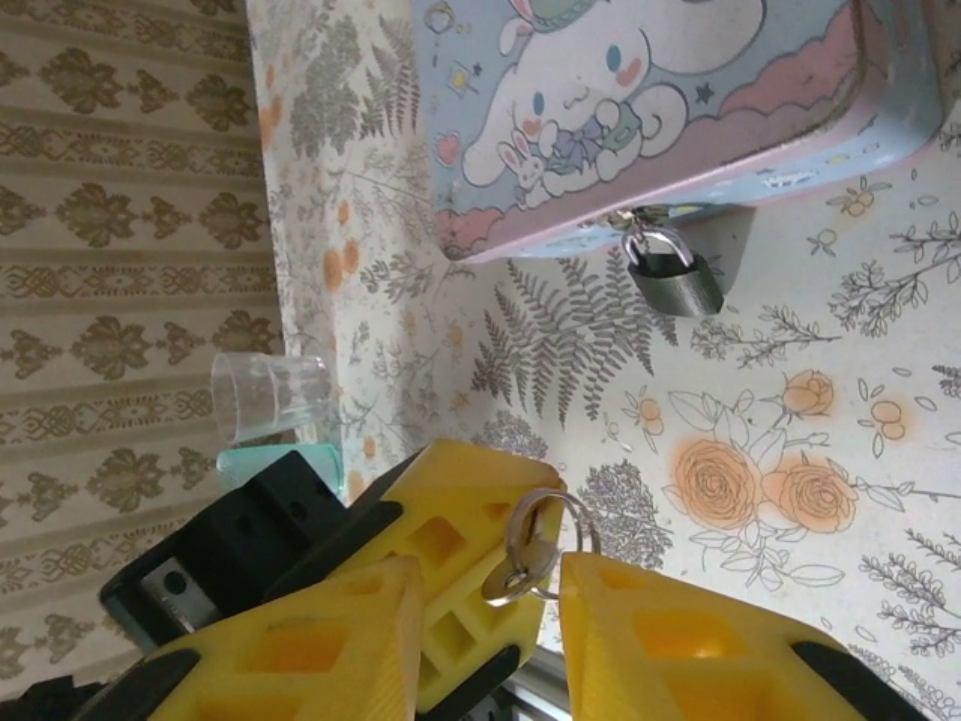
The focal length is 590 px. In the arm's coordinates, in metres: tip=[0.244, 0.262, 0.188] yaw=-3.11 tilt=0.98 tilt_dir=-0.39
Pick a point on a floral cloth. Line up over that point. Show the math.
Floral cloth: pixel (841, 376)
Going straight down, the gripper lands at: (901, 431)
Gap right in the picture: about -0.018 m
Gap up in the picture: about 0.018 m
Picture right, in the arm's axes = (cos(yaw), sin(yaw)) = (cos(-3.11), sin(-3.11)) = (-1.000, -0.032)
Picture up, in the arm's axes = (-sin(yaw), cos(yaw)) = (0.032, -1.000)
Move = gap right * picture right + gap up * picture up = -0.018 * (-1.000, -0.032) + 0.018 * (0.032, -1.000) = (0.019, -0.017) m
Target = tip + move = (0.244, 0.262) + (0.019, -0.017) = (0.263, 0.245) m
Length of the move = sqrt(0.019^2 + (-0.017)^2) = 0.025 m
Lined up before moving (within 0.02 m)? 0.025 >= 0.02, so no
